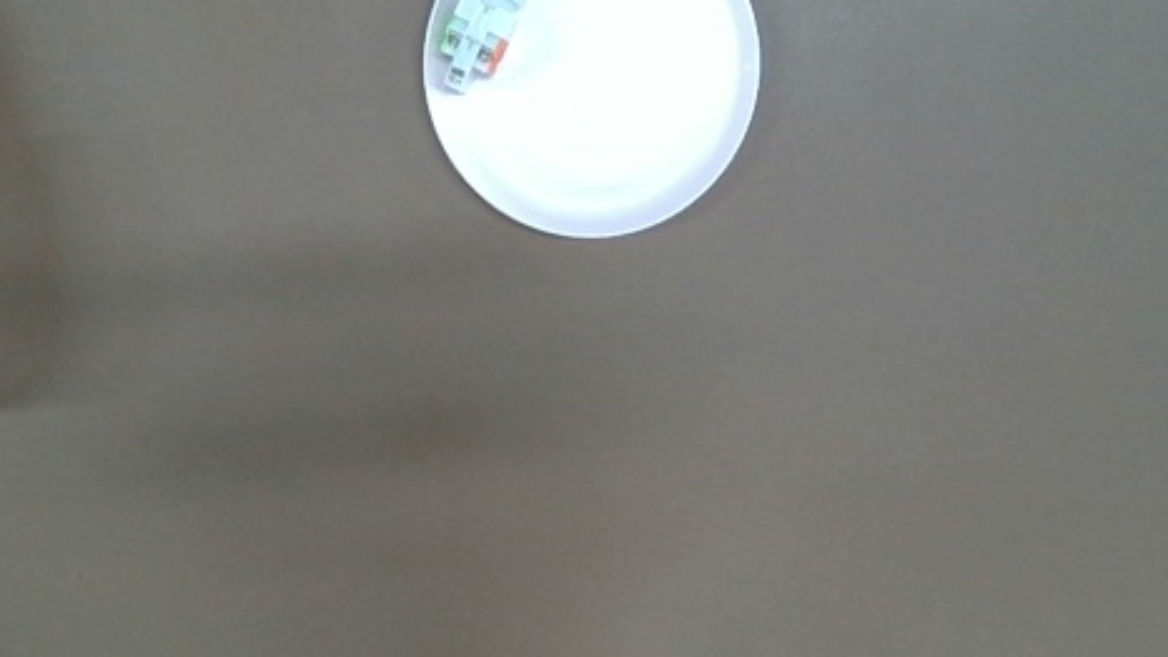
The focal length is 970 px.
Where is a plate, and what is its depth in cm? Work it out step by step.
Pixel: (612, 116)
Edge pixels: (422, 63), (758, 63)
Apparent size = 758 - 422 = 336 px
True size: about 18.5 cm
Distance from the camera = focal length * true size / apparent size = 970 * 18.5 / 336 = 53.4 cm
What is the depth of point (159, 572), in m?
0.630
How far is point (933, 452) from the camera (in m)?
0.600
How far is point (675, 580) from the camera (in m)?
0.625
